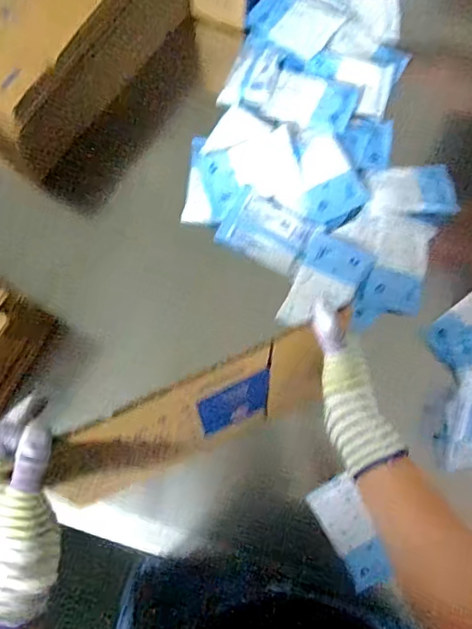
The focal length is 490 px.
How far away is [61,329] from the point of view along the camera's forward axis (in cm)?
74.1

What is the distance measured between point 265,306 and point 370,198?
22.3 centimetres

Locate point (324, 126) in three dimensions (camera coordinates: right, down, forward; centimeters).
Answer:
(13.4, -28.1, 73.3)

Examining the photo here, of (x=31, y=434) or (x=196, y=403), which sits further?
(x=196, y=403)

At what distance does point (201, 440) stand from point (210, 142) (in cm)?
45.1

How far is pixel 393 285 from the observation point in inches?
27.13

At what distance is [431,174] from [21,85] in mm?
576

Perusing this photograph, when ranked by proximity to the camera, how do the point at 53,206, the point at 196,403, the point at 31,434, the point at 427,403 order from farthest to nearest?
the point at 53,206 → the point at 427,403 → the point at 196,403 → the point at 31,434

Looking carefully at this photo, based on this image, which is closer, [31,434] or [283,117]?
[31,434]

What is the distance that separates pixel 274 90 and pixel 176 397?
55.1 cm

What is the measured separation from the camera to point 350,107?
29.19 inches

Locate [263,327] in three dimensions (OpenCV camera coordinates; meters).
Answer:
(0.042, 0.019, 0.720)

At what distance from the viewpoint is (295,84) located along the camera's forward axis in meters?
0.772

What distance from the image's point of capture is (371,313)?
688 millimetres

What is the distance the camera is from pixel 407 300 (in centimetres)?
69.8

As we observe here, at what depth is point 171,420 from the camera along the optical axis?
472 mm

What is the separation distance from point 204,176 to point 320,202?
0.589 ft

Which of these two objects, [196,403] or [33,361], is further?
[33,361]

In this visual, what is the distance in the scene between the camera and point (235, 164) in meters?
0.712

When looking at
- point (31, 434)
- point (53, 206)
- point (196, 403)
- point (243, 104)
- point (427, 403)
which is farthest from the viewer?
point (53, 206)

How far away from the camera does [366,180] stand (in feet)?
2.424

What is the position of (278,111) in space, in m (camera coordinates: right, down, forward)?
(0.068, -0.317, 0.769)

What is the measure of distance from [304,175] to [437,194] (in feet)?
0.649
